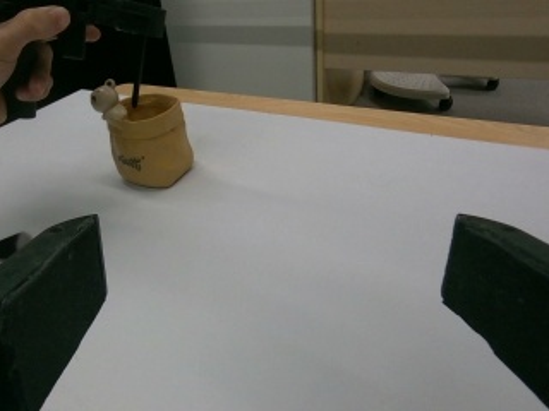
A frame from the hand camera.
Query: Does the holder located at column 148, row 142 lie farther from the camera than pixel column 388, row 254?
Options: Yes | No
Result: Yes
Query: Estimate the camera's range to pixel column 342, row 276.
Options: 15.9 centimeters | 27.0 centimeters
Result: 27.0 centimeters
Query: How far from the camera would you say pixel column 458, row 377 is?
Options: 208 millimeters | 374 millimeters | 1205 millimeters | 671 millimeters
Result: 208 millimeters
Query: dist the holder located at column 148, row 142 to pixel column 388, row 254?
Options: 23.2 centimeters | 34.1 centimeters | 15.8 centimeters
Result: 23.2 centimeters
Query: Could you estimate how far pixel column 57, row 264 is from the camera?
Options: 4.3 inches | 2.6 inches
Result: 2.6 inches
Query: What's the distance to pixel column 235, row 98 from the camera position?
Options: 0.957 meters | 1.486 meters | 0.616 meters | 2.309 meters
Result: 0.616 meters
